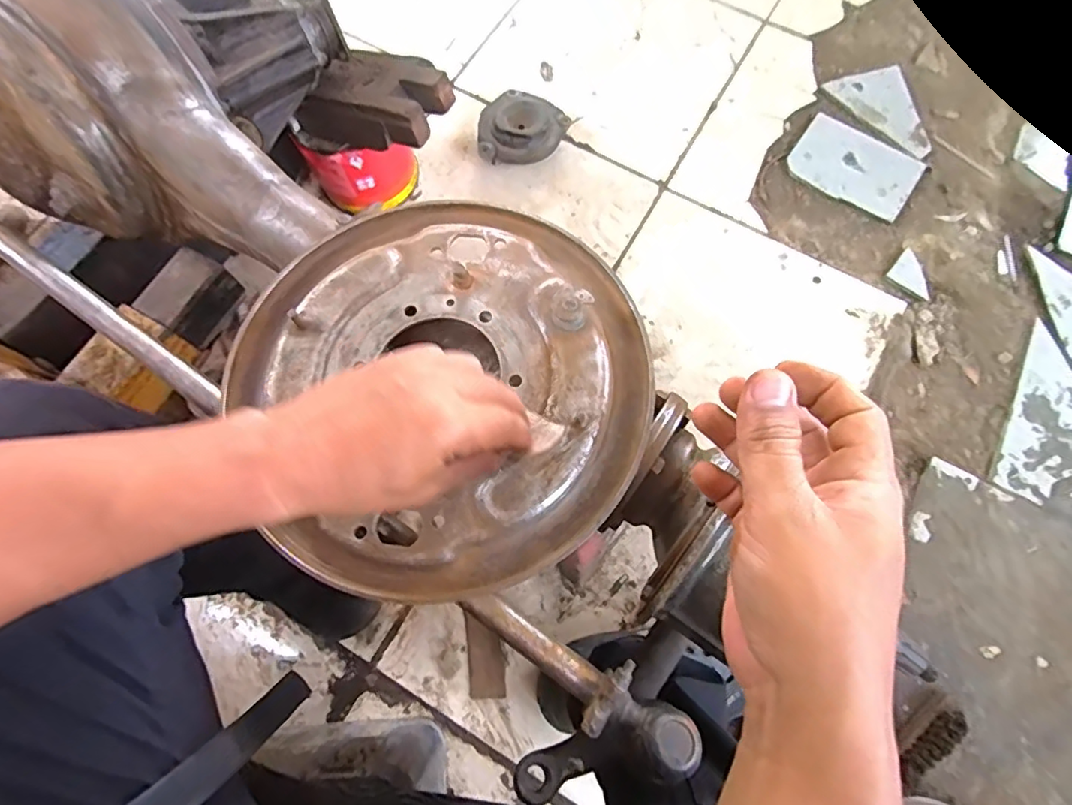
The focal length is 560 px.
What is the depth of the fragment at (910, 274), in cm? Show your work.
Edge pixels: (888, 269), (929, 300)
Actual size ≈ 7.7 cm
Size in pixels = sqrt((929 - 888)^2 + (300 - 269)^2) = 51 px
Distance from the camera = focal length * actual size / size in pixels = 560 * 7.7 / 51 = 84.5 cm
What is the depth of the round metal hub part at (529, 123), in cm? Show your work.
Edge pixels: (478, 122), (571, 122)
Actual size ≈ 14.9 cm
Size in pixels = 571 - 478 = 93 px
Distance from the camera = focal length * actual size / size in pixels = 560 * 14.9 / 93 = 89.7 cm
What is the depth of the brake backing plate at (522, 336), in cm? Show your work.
Edge pixels: (222, 400), (655, 400)
Actual size ≈ 31.6 cm
Size in pixels = 655 - 222 = 433 px
Distance from the camera = focal length * actual size / size in pixels = 560 * 31.6 / 433 = 40.9 cm
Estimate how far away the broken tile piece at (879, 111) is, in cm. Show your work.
Edge pixels: (830, 80), (924, 159)
Actual size ≈ 20.2 cm
Size in pixels = sqrt((924 - 830)^2 + (159 - 80)^2) = 123 px
Distance from the camera = focal length * actual size / size in pixels = 560 * 20.2 / 123 = 92.0 cm
